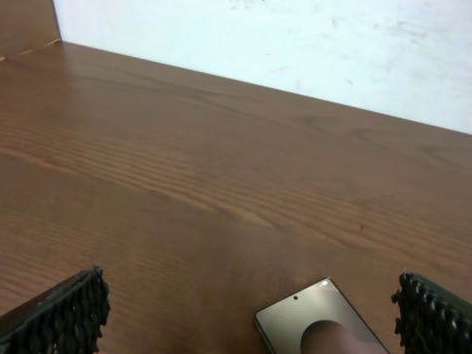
lateral and vertical fingertip move to the phone:
0.04 meters to the right; 0.13 meters down
distance camera to the phone:
0.24 meters
